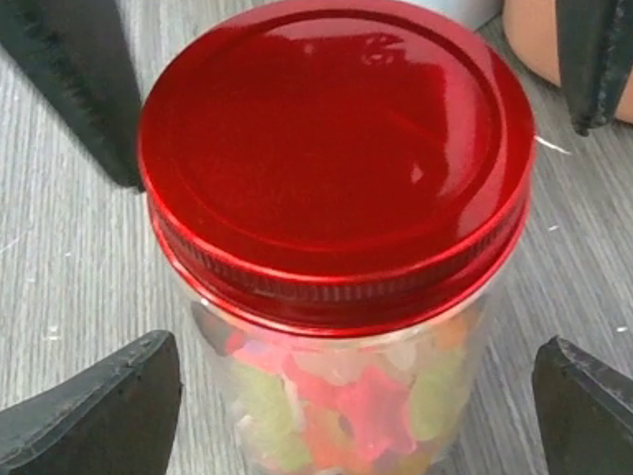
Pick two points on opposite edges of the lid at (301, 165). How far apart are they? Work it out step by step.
Real span ~ 5.8 cm
Endpoints: (142, 165), (529, 165)
Apparent span = 529 - 142 = 387 px
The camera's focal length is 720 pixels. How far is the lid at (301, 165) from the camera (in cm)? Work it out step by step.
Distance = focal length * real span / apparent span = 720 * 5.8 / 387 = 10.8 cm
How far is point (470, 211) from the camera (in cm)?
10.2
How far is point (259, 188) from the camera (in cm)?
10.4
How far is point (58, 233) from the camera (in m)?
0.25
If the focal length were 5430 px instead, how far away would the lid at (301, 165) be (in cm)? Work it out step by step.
Distance = focal length * real span / apparent span = 5430 * 5.8 / 387 = 81.4 cm
